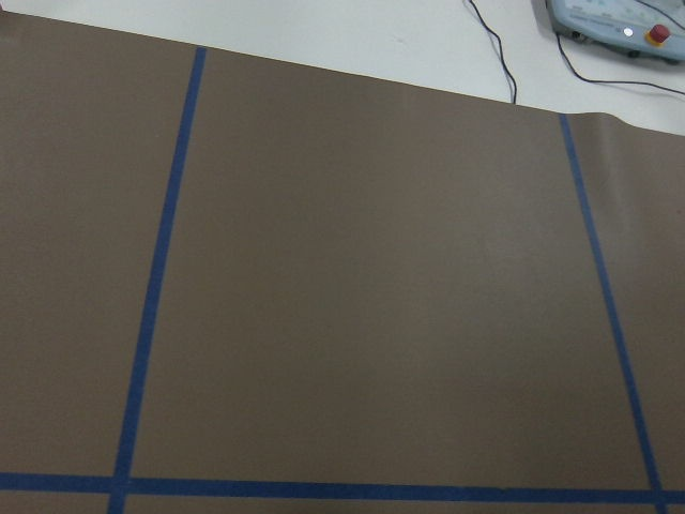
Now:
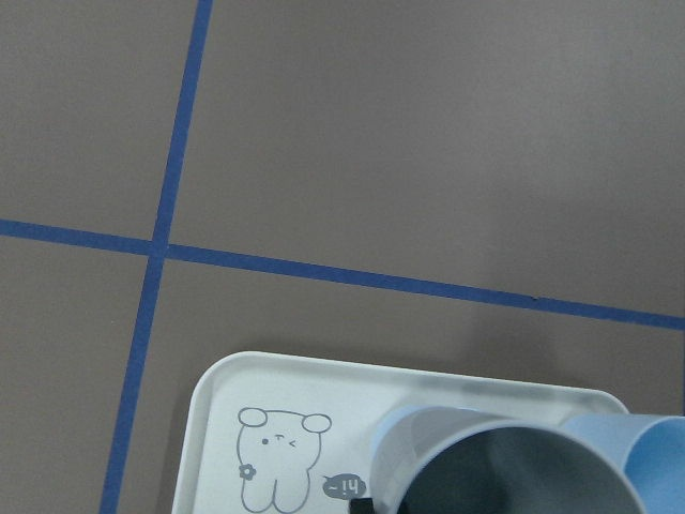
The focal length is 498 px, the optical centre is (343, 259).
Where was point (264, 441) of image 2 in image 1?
out of view
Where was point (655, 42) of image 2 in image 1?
[560, 235]
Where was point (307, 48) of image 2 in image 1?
[261, 272]
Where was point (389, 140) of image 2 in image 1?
[342, 347]
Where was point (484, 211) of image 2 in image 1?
[438, 405]
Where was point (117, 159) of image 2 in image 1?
[81, 395]
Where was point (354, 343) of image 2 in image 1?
out of view
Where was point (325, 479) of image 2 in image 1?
out of view
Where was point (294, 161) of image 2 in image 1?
[254, 377]
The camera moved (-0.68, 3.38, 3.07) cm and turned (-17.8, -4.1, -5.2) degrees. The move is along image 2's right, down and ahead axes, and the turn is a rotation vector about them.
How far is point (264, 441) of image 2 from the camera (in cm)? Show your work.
Same point in image 1: out of view, so can't triangulate
Depth: about 31.2 cm
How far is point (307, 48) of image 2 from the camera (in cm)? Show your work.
Same point in image 1: (261, 272)
Lens distortion: small
Without the rotation = (261, 272) rotated by (17.8, 4.1, 5.2) degrees = (301, 108)
Parallax in y = 108 - 48 = 60 px
Pixels from centre = 108 - 259 = -151 px
Depth = (focal length * move down - pixels from centre * move ahead) / parallax = (498 * 3.38 - (-151) * 3.07) / 60 = (1683.24 - (-463.57)) / 60 = 2146.81 / 60 = 35.8 cm
